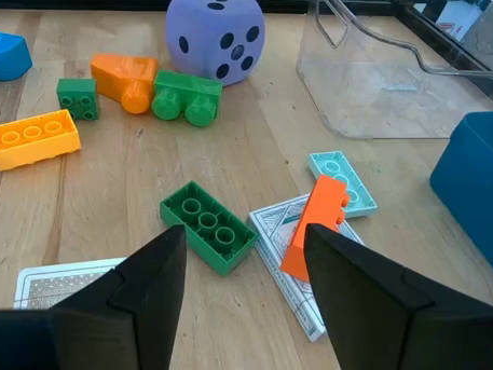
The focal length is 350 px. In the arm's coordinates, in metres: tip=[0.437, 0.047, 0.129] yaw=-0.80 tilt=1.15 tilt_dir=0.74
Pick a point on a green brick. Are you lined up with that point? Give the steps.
Green brick: at (208, 229)
Where the gripper would land if it went straight down: (217, 366)
Offset right in the picture ≈ -0.007 m
Offset up in the picture ≈ 0.076 m
Picture right, in the arm's axes = (cos(yaw), sin(yaw)) = (cos(-0.80), sin(-0.80)) = (0.697, -0.717)
Picture up, in the arm's axes = (-sin(yaw), cos(yaw)) = (0.717, 0.697)
Move = offset right × picture right + offset up × picture up = -0.007 × (0.697, -0.717) + 0.076 × (0.717, 0.697) = (0.050, 0.058) m
New position = tip + move = (0.437, 0.047) + (0.050, 0.058) = (0.487, 0.105) m
Distance to move = √(0.050² + 0.058²) = 0.077 m
Lined up (within 0.02 m)? 0.077 ≥ 0.02, so no
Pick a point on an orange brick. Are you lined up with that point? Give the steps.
Orange brick: at (322, 203)
Where the gripper would land if it went straight down: (217, 366)
Offset right in the picture ≈ 0.064 m
Offset up in the picture ≈ 0.080 m
Picture right, in the arm's axes = (cos(yaw), sin(yaw)) = (cos(-0.80), sin(-0.80)) = (0.697, -0.717)
Picture up, in the arm's axes = (-sin(yaw), cos(yaw)) = (0.717, 0.697)
Move = offset right × picture right + offset up × picture up = 0.064 × (0.697, -0.717) + 0.080 × (0.717, 0.697) = (0.102, 0.010) m
New position = tip + move = (0.437, 0.047) + (0.102, 0.010) = (0.539, 0.057) m
Distance to move = √(0.102² + 0.010²) = 0.102 m
Lined up (within 0.02 m)? 0.102 ≥ 0.02, so no
